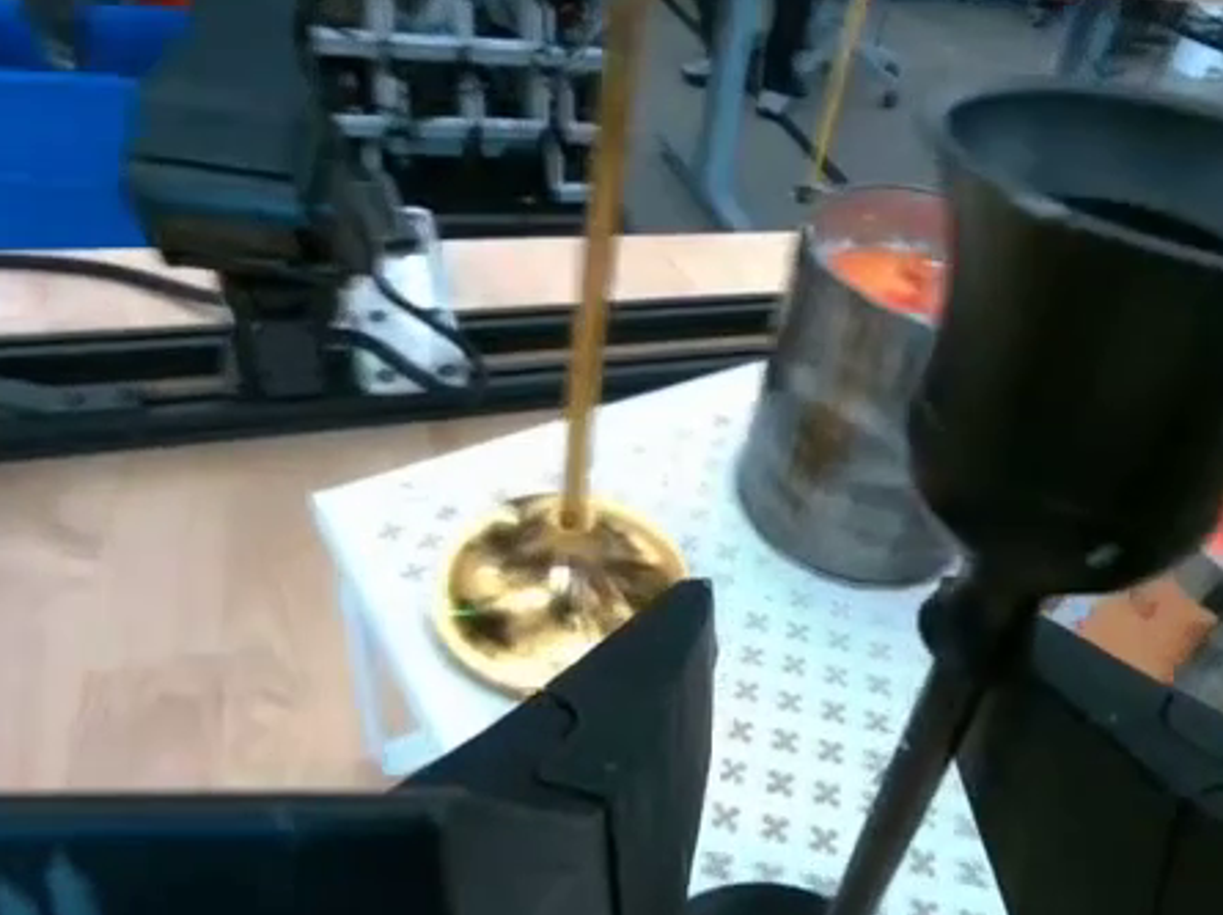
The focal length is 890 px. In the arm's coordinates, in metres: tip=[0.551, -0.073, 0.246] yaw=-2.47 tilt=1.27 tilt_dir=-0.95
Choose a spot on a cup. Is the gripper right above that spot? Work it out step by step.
Cup: at (1174, 289)
Going straight down, the gripper lands at: (821, 610)
Gap right in the picture ≈ 0.011 m
Gap up in the picture ≈ -0.024 m, after correcting for the viewing angle (in raw pixels, the point is above the landing spot)
Picture right, in the arm's axes = (cos(yaw), sin(yaw)) = (cos(-2.47), sin(-2.47)) = (-0.783, -0.622)
Picture up, in the arm's axes = (-sin(yaw), cos(yaw)) = (0.622, -0.783)
Move = gap right * picture right + gap up * picture up = 0.011 * (-0.783, -0.622) + (-0.024) * (0.622, -0.783) = (-0.024, 0.012) m
New position = tip + move = (0.551, -0.073) + (-0.024, 0.012) = (0.527, -0.061) m
Distance to move = sqrt((-0.024)^2 + 0.012^2) = 0.027 m
Lined up (within 0.02 m)? 0.027 >= 0.02, so no
